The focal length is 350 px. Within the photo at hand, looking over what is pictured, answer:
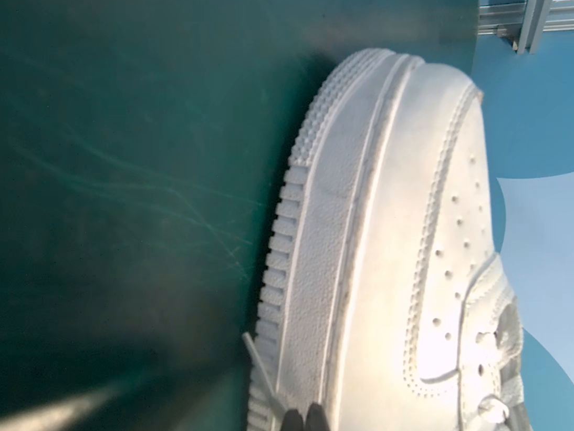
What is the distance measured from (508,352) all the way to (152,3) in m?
0.146

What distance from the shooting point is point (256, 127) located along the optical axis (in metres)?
0.095

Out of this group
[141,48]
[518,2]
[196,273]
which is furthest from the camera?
[518,2]

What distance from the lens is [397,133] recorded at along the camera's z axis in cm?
9.9

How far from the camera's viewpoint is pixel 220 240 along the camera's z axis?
9.0 centimetres

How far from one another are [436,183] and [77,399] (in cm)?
9.7

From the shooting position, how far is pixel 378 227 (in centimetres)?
9.6

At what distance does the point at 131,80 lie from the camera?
0.063 m

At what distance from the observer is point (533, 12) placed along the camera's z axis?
49.3cm

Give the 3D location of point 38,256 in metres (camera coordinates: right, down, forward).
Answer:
(-0.037, 0.006, 0.054)

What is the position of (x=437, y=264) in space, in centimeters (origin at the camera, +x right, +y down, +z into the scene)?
(4.5, 1.4, 10.3)

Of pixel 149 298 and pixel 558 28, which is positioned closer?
pixel 149 298

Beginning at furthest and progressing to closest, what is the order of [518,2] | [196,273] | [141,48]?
[518,2] → [196,273] → [141,48]

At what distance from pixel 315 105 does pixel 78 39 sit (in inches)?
2.69

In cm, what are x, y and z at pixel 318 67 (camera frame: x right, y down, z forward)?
(1.1, -4.7, 11.9)

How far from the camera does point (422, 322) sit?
0.332ft

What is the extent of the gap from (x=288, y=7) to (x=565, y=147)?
669 mm

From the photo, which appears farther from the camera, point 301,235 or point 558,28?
point 558,28

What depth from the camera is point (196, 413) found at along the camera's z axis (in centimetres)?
9.3

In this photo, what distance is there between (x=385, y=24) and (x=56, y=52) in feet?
0.522

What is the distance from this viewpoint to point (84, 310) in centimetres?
6.2

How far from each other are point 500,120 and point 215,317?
678 millimetres

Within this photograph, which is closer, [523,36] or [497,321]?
[497,321]
